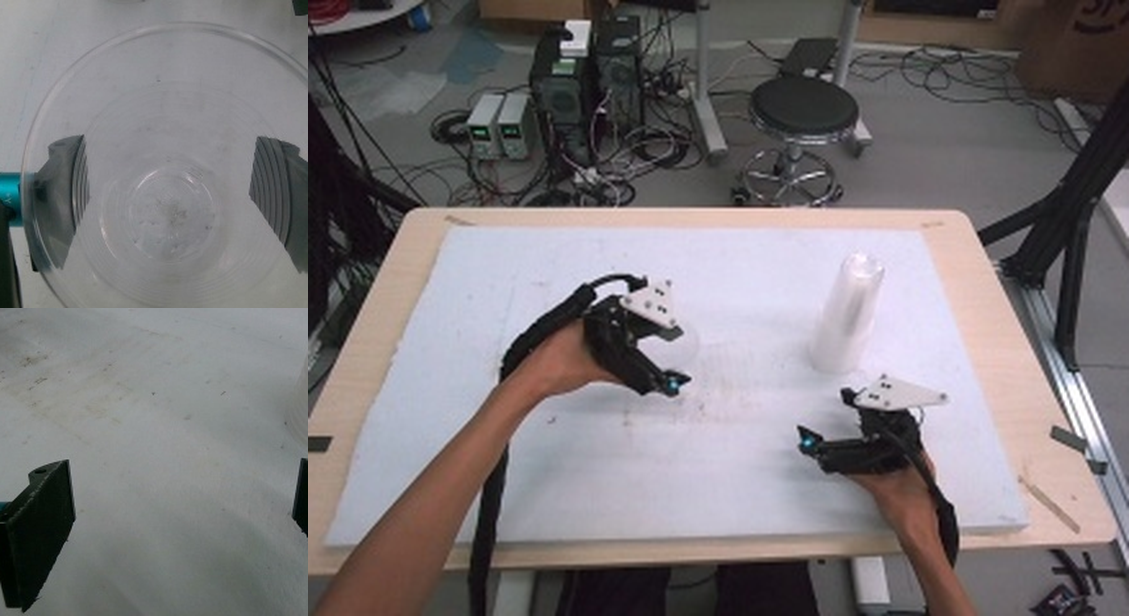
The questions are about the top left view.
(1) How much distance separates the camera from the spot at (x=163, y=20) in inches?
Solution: Approx. 9.7 inches.
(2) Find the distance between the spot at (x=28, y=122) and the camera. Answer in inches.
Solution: Approx. 8.5 inches.
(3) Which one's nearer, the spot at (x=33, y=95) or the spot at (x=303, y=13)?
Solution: The spot at (x=303, y=13).
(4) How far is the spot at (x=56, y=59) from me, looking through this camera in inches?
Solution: Approx. 9.4 inches.
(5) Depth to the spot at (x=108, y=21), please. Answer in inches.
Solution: Approx. 9.8 inches.
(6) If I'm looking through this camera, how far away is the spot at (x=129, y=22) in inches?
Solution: Approx. 9.8 inches.
